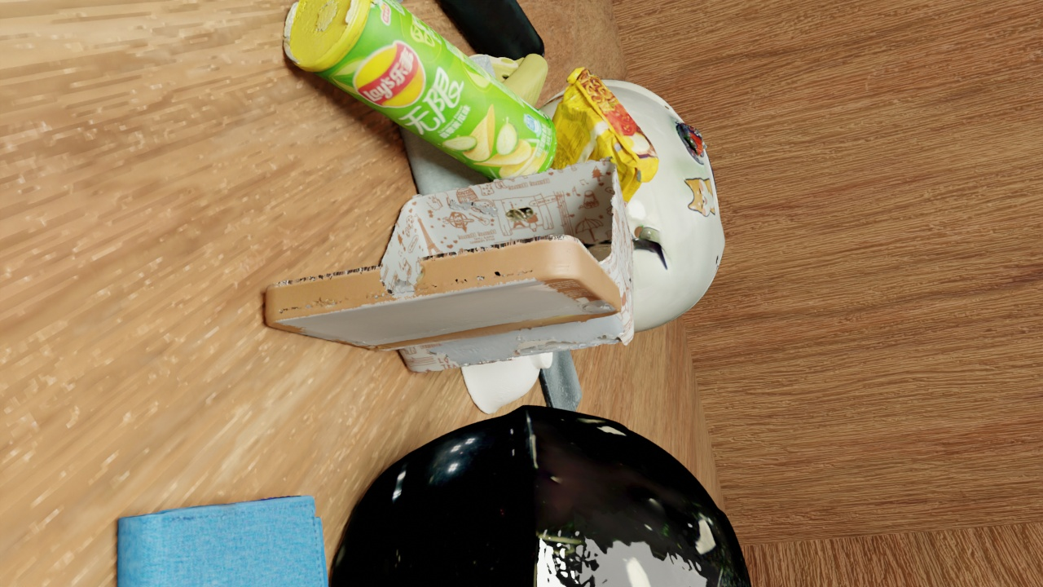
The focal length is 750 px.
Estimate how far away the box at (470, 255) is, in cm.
49.6
